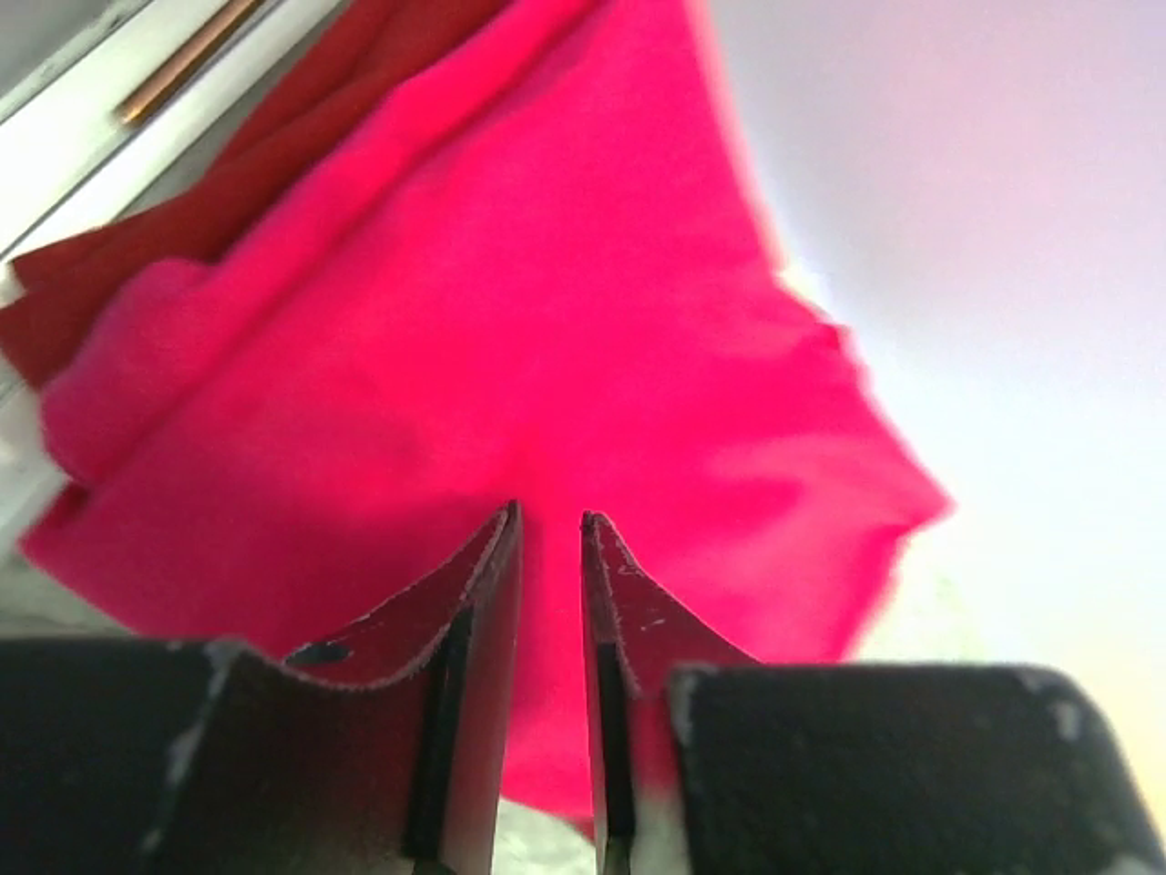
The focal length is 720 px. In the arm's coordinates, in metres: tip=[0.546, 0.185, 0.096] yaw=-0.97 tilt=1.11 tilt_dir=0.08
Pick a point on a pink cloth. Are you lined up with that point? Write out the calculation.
Pink cloth: at (516, 299)
Spot straight below the gripper: (460, 514)
Error right in the image ≈ 0.014 m
Error up in the image ≈ 0.054 m
Image right, in the arm's axes = (cos(yaw), sin(yaw)) = (cos(-0.97), sin(-0.97)) = (0.565, -0.825)
Image up, in the arm's axes = (-sin(yaw), cos(yaw)) = (0.825, 0.565)
Move = error right × image right + error up × image up = 0.014 × (0.565, -0.825) + 0.054 × (0.825, 0.565) = (0.052, 0.019) m
Goal = tip + move = (0.546, 0.185) + (0.052, 0.019) = (0.598, 0.204) m
Length of the move = √(0.052² + 0.019²) = 0.055 m
Lined up (within 0.02 m)? 0.055 ≥ 0.02, so no
